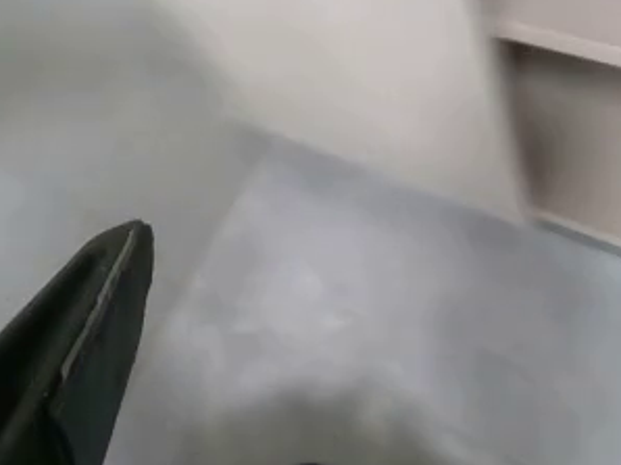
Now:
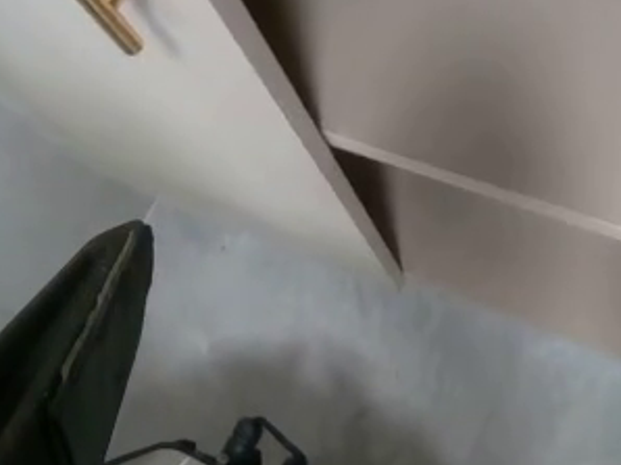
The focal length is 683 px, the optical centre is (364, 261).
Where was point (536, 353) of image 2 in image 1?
out of view
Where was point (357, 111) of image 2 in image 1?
[518, 6]
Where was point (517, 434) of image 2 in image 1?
out of view
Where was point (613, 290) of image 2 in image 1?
out of view
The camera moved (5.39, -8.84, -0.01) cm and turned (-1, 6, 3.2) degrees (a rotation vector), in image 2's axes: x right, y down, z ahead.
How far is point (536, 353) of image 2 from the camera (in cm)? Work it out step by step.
Same point in image 1: out of view, so can't triangulate
Estimated depth ≈ 81.8 cm
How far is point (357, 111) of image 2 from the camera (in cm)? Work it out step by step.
Same point in image 1: (518, 6)
Lens distortion: small
Without the rotation = (518, 6) rotated by (1, -6, -3.2) degrees = (431, -9)
Shift in y = -9 - 111 = -120 px
Pixels from centre = -9 - 261 = -270 px
Depth = (focal length * move down - pixels from centre * move ahead) / shift = (683 * (-8.84) - (-270) * (-0.01)) / (-120) = (-6037.72 - 2.7) / (-120) = -6040.42 / (-120) = 50.3 cm
